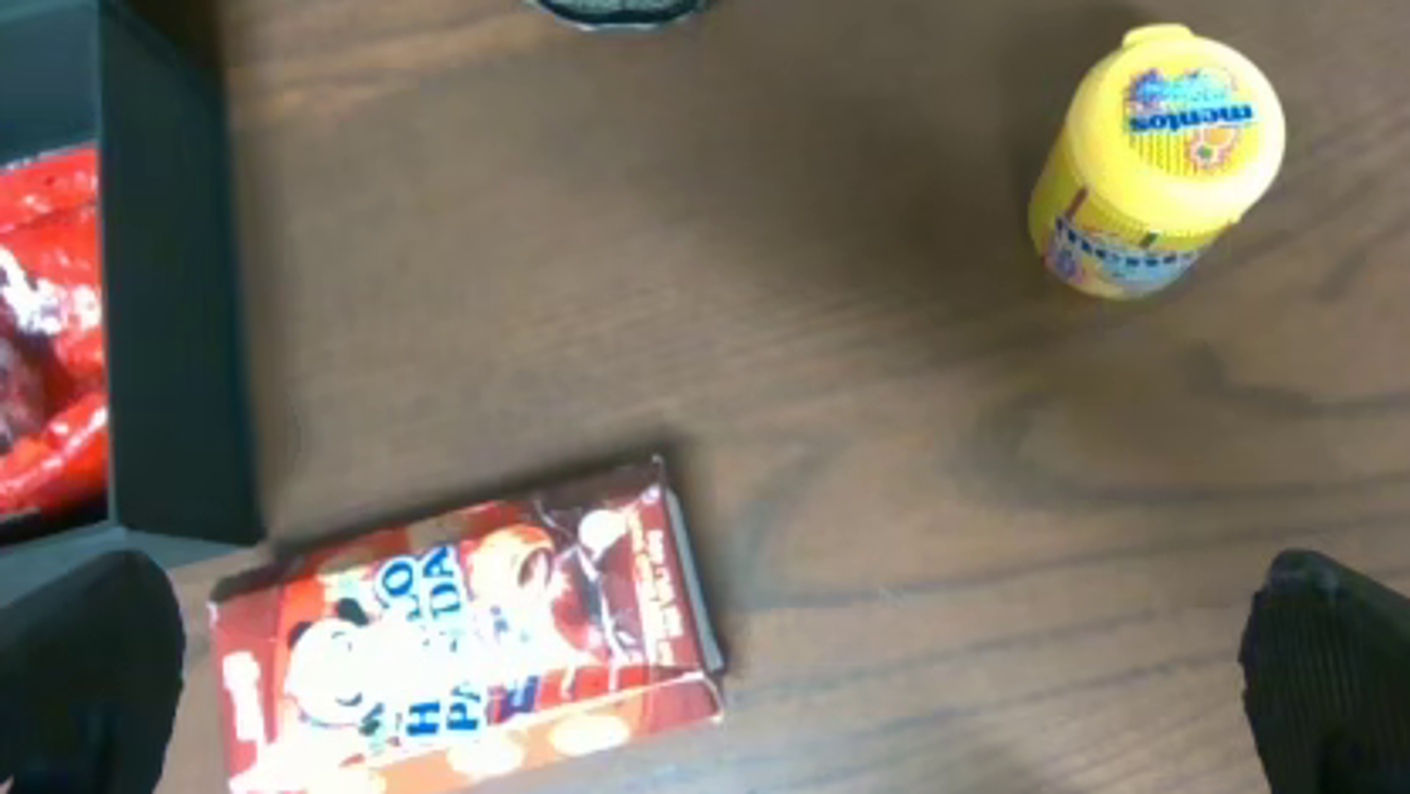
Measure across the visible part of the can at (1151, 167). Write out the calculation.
Physical size ≈ 5.5 cm
Opposite edges: (1075, 91), (1219, 235)
Apparent size = √((1219 - 1075)² + (235 - 91)²) = 204 px
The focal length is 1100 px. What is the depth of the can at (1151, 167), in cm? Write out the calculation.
Distance from the camera = focal length · physical size / apparent size = 1100 · 5.5 / 204 = 29.7 cm
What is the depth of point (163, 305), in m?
0.354
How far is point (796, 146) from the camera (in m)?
0.406
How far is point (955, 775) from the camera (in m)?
0.330
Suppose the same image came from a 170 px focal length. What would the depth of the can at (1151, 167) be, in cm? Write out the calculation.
Distance from the camera = focal length · physical size / apparent size = 170 · 5.5 / 204 = 4.6 cm
